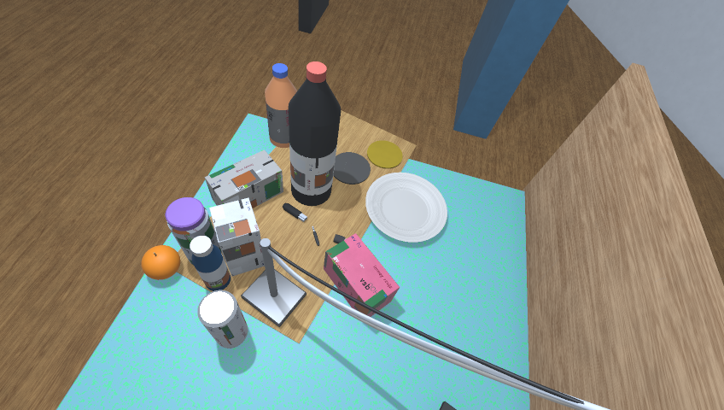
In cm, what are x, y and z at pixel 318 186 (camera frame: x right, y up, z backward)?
(-8.6, 3.7, -72.1)

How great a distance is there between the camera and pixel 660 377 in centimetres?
39.4

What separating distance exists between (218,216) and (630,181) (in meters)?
0.626

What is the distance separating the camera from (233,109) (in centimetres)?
204.1

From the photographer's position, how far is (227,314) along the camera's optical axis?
50.1 centimetres

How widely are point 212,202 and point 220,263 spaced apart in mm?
208

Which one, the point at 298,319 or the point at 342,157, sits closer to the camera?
the point at 298,319

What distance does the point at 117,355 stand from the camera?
572 millimetres

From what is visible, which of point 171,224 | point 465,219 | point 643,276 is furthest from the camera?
point 465,219

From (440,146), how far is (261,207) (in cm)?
155.2

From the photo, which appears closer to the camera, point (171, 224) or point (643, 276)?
point (643, 276)

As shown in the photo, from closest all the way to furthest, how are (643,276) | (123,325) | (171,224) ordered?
(643,276) < (171,224) < (123,325)

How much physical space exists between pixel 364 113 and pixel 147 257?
1.734 meters

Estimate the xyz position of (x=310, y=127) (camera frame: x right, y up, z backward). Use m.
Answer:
(-0.083, 0.125, -0.585)

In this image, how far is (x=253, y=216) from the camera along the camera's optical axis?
1.926ft

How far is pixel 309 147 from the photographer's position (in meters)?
0.623

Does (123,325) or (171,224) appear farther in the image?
(123,325)

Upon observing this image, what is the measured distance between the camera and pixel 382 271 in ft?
2.065

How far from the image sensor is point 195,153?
183.7 cm

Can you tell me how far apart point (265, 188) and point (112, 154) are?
57.88 inches

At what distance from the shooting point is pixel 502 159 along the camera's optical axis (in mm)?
2124

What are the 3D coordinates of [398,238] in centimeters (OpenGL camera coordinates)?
(7.4, -6.9, -73.7)

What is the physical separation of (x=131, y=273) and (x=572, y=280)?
1550mm
